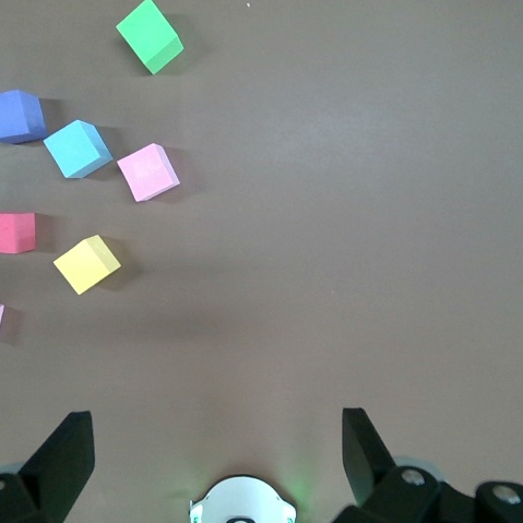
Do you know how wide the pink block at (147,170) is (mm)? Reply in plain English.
67 millimeters or so.
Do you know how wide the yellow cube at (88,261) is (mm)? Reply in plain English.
72 millimeters or so.
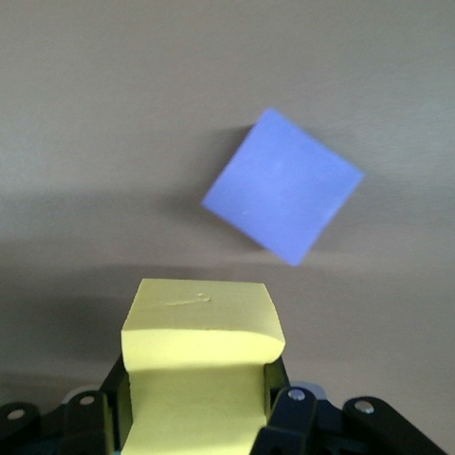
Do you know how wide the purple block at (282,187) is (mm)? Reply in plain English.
60 millimeters or so.
